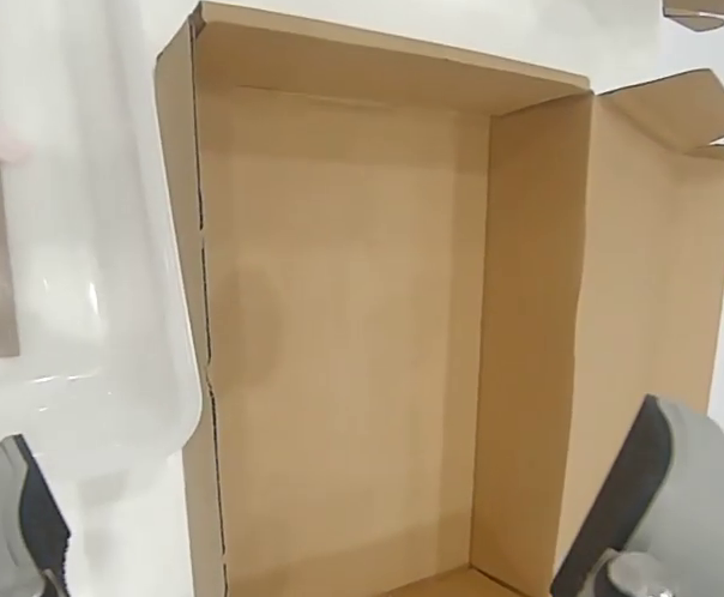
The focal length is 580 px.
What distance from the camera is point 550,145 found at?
34.7 centimetres

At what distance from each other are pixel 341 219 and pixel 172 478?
166 millimetres

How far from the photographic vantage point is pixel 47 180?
9.92 inches

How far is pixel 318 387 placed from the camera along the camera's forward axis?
324 millimetres

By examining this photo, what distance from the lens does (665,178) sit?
1.446 feet

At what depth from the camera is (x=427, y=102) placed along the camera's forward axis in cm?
33.9

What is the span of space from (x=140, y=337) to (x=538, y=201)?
234mm

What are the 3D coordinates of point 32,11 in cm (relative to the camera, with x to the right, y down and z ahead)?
(-13.6, -12.2, 24.6)

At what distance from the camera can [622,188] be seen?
0.373 m

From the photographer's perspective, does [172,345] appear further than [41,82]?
No

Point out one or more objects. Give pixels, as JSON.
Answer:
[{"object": "clear tray", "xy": [82, 158]}]

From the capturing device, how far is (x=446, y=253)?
36.6cm

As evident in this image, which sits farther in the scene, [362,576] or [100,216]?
[362,576]

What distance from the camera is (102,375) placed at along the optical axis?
266mm

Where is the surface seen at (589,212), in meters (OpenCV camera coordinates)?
(0.128, -0.046, 0.338)

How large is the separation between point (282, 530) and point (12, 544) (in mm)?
252

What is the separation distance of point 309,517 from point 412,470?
79 millimetres

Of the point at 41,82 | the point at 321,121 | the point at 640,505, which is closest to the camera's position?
the point at 640,505
